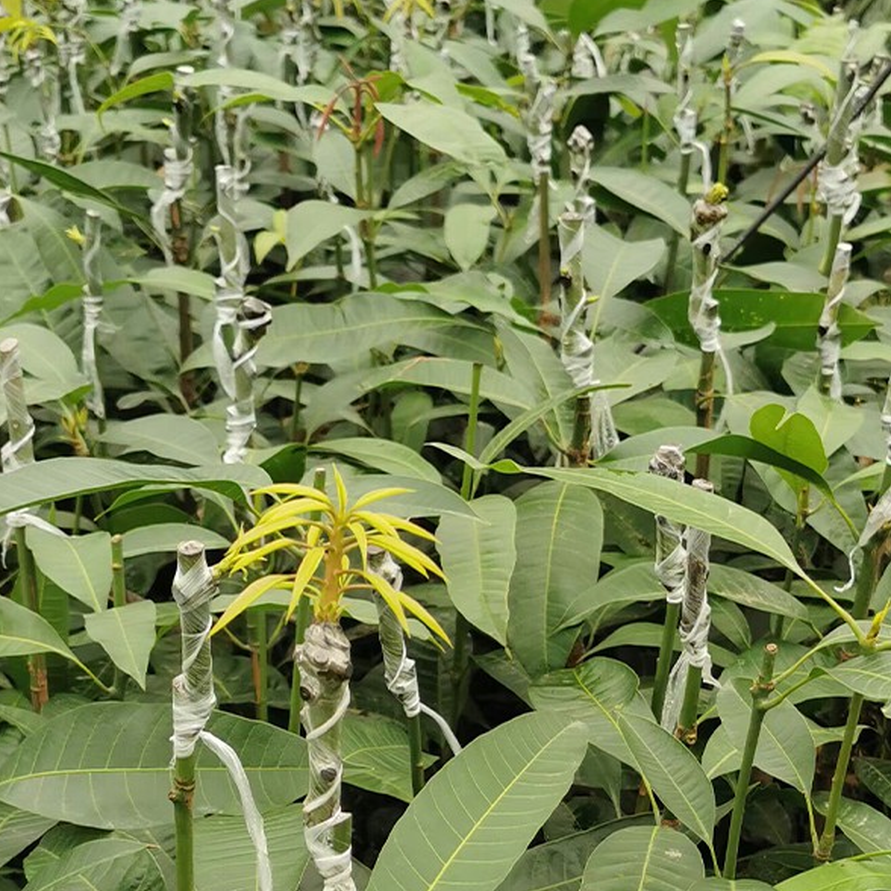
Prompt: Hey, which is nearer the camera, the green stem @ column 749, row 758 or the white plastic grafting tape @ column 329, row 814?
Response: the white plastic grafting tape

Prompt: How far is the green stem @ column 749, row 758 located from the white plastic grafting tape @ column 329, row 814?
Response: 22.4 cm

